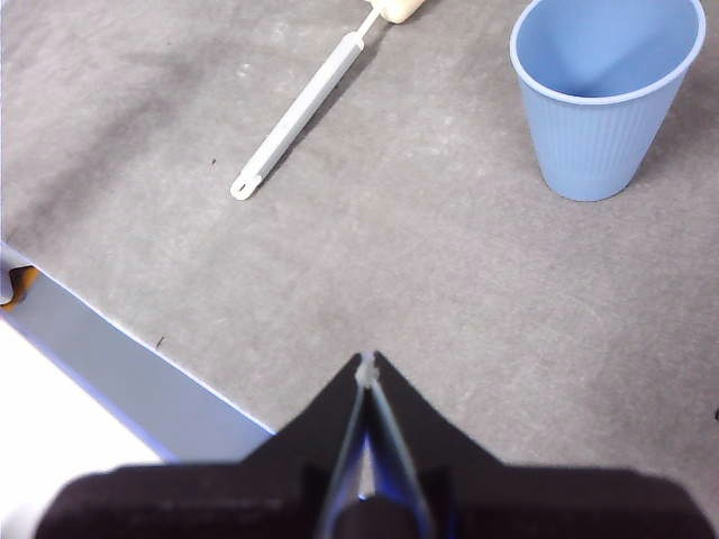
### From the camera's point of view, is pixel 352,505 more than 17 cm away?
no

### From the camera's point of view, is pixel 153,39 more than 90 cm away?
no

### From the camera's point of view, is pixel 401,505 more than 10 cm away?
no

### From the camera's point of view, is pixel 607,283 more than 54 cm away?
no

